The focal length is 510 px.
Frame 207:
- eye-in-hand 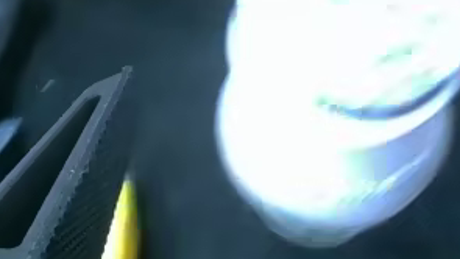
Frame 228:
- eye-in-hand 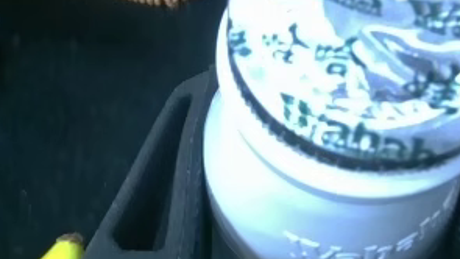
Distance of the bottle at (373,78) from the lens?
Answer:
Depth: 59 millimetres.
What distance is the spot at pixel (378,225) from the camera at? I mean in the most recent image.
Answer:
Estimated at 75 millimetres.
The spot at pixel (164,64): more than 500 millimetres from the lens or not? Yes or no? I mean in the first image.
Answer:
no
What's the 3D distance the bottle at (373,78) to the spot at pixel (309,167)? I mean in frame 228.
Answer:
Estimated: 13 millimetres.
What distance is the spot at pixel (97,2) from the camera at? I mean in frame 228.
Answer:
Approximately 219 millimetres.
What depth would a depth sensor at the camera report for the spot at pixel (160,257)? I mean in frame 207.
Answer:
Around 200 millimetres.
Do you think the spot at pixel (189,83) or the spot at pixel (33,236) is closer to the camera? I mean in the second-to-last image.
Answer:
The nearer one is the spot at pixel (33,236).
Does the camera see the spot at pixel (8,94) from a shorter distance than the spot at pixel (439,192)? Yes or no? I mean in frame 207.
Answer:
no
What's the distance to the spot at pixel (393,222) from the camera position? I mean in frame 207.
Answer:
About 191 millimetres from the camera.
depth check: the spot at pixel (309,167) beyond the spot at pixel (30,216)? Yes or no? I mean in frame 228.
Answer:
no
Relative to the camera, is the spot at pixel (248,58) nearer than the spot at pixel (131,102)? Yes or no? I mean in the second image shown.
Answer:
yes
